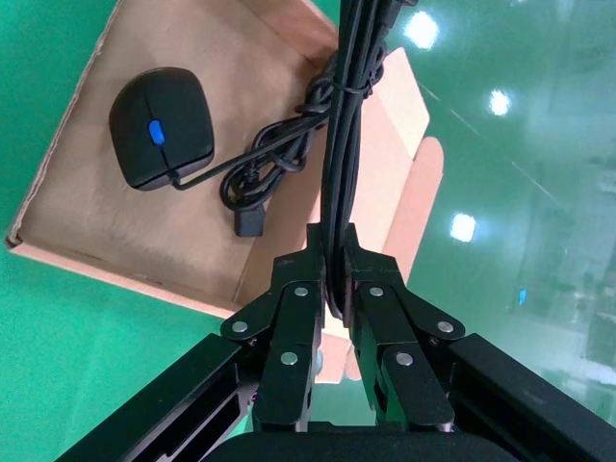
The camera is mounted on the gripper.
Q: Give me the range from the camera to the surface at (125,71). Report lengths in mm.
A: The camera is 276mm from the surface at (125,71).
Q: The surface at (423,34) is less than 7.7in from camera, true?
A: No
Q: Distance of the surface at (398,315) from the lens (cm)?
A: Approximately 10.5cm.
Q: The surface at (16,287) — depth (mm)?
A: That's 253mm.
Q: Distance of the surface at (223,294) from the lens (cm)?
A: 34.1cm.
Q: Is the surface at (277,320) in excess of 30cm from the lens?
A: No
